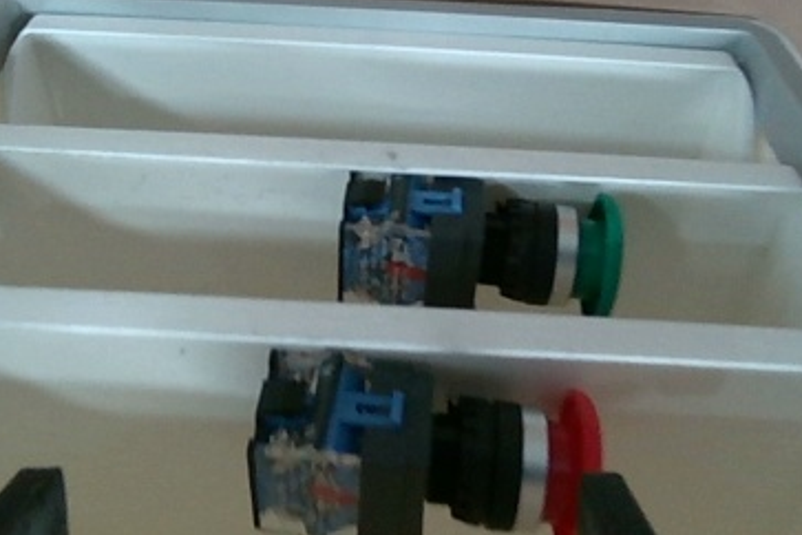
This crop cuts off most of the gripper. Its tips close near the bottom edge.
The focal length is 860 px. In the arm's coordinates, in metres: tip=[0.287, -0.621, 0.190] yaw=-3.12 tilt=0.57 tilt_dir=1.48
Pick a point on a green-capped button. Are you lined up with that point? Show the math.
Green-capped button: at (482, 250)
Going straight down, the gripper lands at: (340, 390)
Gap right in the image ≈ 0.034 m
Gap up in the image ≈ -0.007 m, ignoring height (the point only appears above the landing spot because of the viewpoint)
Image right, in the arm's axes = (cos(yaw), sin(yaw)) = (cos(-3.12), sin(-3.12)) = (-1.000, -0.022)
Image up, in the arm's axes = (-sin(yaw), cos(yaw)) = (0.022, -1.000)
Move = gap right × image right + gap up × image up = 0.034 × (-1.000, -0.022) + (-0.007) × (0.022, -1.000) = (-0.034, 0.006) m
Goal = tip + move = (0.287, -0.621) + (-0.034, 0.006) = (0.253, -0.615) m
Distance to move = √((-0.034)² + 0.006²) = 0.035 m
Lined up (within 0.02 m)? 0.035 ≥ 0.02, so no
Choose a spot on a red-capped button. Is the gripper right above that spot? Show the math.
Red-capped button: at (427, 452)
Going straight down, the gripper lands at: (340, 390)
Gap right in the image ≈ 0.020 m
Gap up in the image ≈ -0.009 m
Image right, in the arm's axes = (cos(yaw), sin(yaw)) = (cos(-3.12), sin(-3.12)) = (-1.000, -0.022)
Image up, in the arm's axes = (-sin(yaw), cos(yaw)) = (0.022, -1.000)
Move = gap right × image right + gap up × image up = 0.020 × (-1.000, -0.022) + (-0.009) × (0.022, -1.000) = (-0.020, 0.009) m
Goal = tip + move = (0.287, -0.621) + (-0.020, 0.009) = (0.267, -0.612) m
Distance to move = √((-0.020)² + 0.009²) = 0.022 m
Lined up (within 0.02 m)? 0.022 ≥ 0.02, so no
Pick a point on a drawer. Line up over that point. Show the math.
Drawer: at (372, 319)
Going straight down, the gripper lands at: (340, 390)
Gap right in the image ≈ 0.006 m
Gap up in the image ≈ 0.008 m
Image right, in the arm's axes = (cos(yaw), sin(yaw)) = (cos(-3.12), sin(-3.12)) = (-1.000, -0.022)
Image up, in the arm's axes = (-sin(yaw), cos(yaw)) = (0.022, -1.000)
Move = gap right × image right + gap up × image up = 0.006 × (-1.000, -0.022) + 0.008 × (0.022, -1.000) = (-0.006, -0.008) m
Goal = tip + move = (0.287, -0.621) + (-0.006, -0.008) = (0.281, -0.629) m
Distance to move = √((-0.006)² + (-0.008)²) = 0.010 m
Lined up to begin with (within 0.02 m)? 0.010 < 0.02, so yes
